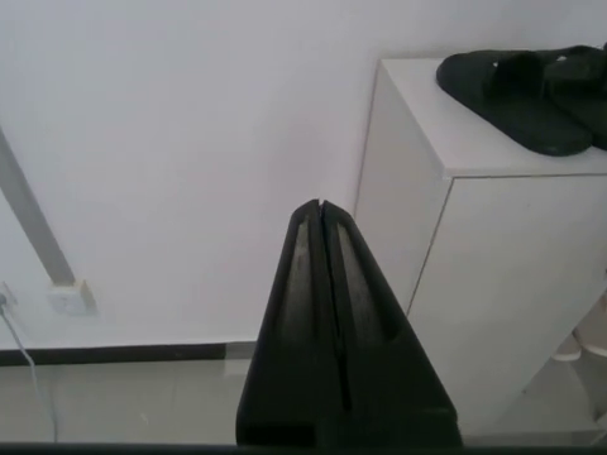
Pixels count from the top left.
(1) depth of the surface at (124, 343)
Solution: 0.918 m
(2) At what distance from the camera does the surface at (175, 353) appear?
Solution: 0.949 m
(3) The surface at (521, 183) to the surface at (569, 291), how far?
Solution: 0.207 m
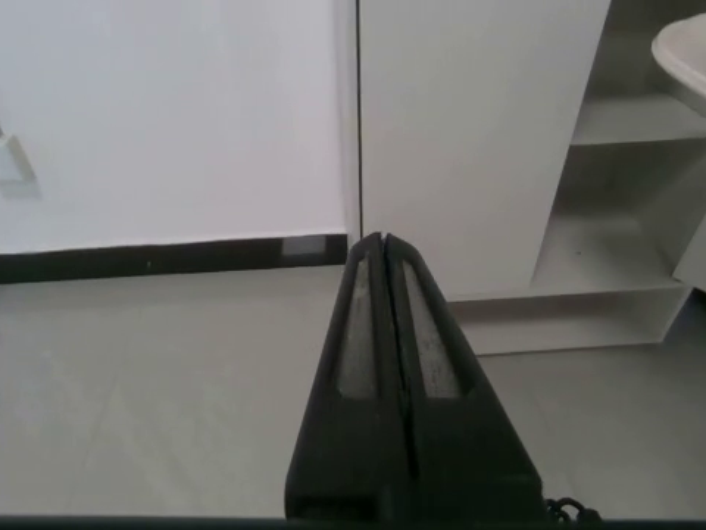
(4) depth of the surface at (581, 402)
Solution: 0.720 m
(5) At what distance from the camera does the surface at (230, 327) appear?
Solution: 0.817 m
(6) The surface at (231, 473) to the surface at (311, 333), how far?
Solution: 0.256 m
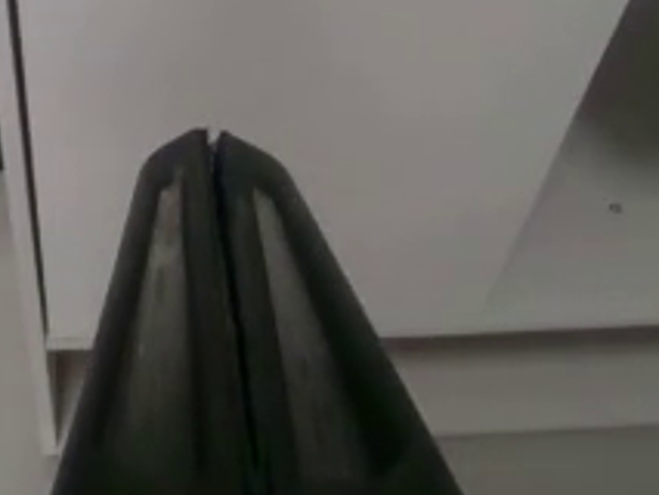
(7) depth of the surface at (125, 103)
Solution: 0.397 m
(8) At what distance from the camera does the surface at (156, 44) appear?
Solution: 0.377 m
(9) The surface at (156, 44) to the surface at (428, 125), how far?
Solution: 0.128 m
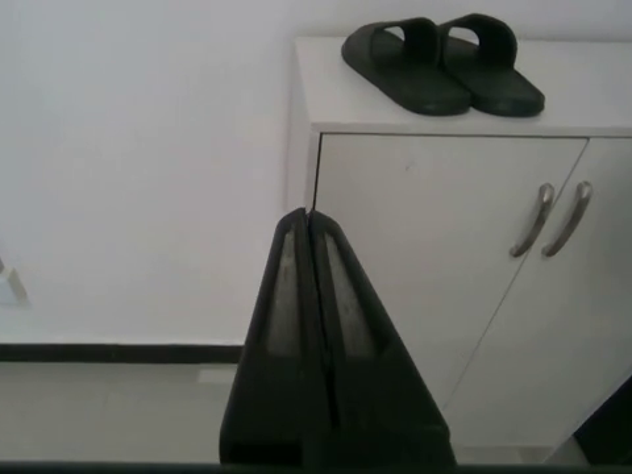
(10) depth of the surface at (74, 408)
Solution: 0.858 m
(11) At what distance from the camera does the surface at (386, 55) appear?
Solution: 0.453 m
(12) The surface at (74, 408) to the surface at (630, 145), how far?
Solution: 1.023 m
